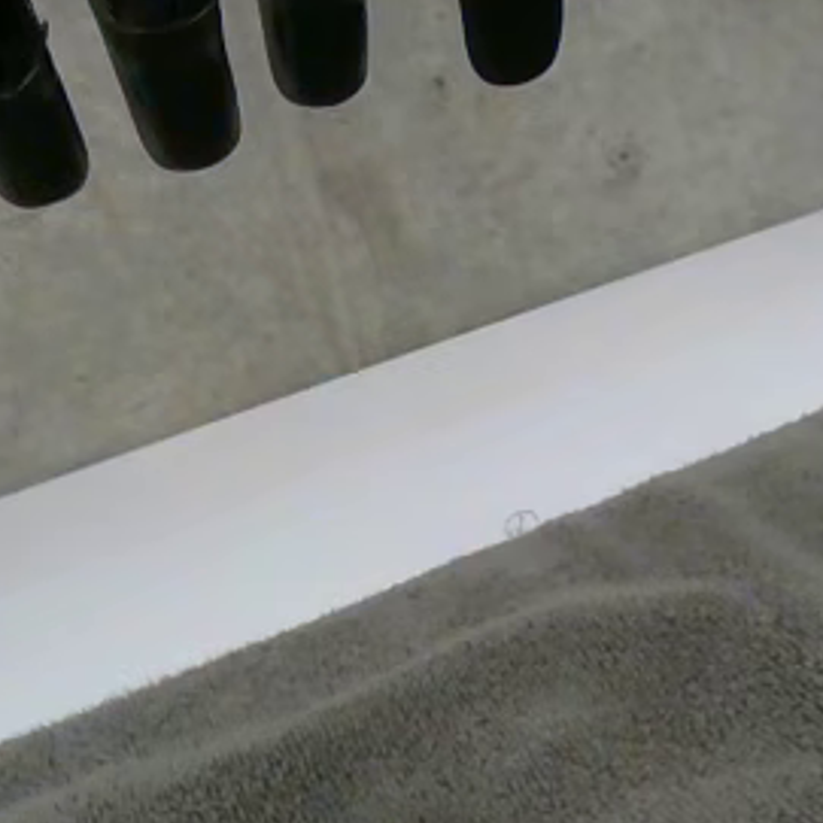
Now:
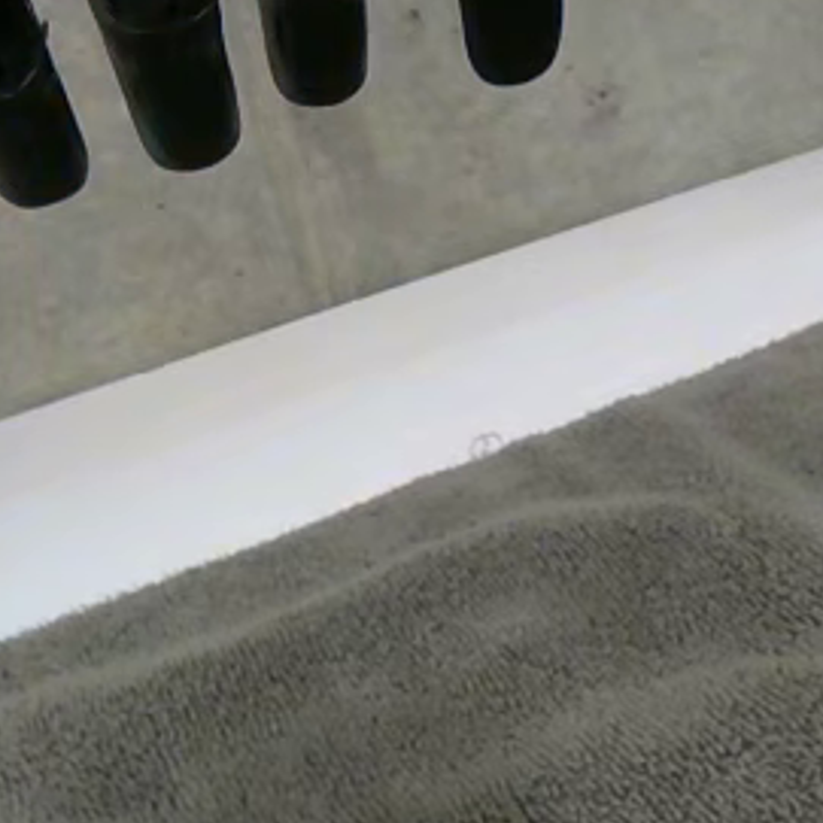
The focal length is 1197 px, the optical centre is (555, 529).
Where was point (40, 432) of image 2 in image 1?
[75, 499]
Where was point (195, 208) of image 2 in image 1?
[225, 273]
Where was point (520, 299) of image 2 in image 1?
[547, 361]
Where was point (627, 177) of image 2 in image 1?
[649, 236]
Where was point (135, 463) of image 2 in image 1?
[169, 531]
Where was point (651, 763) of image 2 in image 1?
out of view
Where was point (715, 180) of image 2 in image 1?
[736, 237]
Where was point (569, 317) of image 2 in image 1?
[596, 380]
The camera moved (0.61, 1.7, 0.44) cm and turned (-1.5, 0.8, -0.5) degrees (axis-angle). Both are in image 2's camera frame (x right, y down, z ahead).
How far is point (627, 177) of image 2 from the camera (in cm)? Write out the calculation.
In image 1: (649, 236)
Lens distortion: small
Corrected for the turn = (649, 236) rotated by (1.5, -0.8, 0.5) degrees = (635, 204)
Parallax in y = 204 − 177 = 27 px
Pixels from centre = 204 − 529 = -325 px
Depth = (focal length × move down − pixels from centre × move ahead) ÷ parallax = (1197 × 1.7 − (-325) × 0.44) ÷ 27 = (2034.9 − (-143)) ÷ 27 = 2177.9 ÷ 27 = 80.7 cm
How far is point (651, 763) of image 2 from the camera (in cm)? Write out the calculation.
In image 1: out of view, so can't triangulate
Depth by eye ≈ 25.3 cm
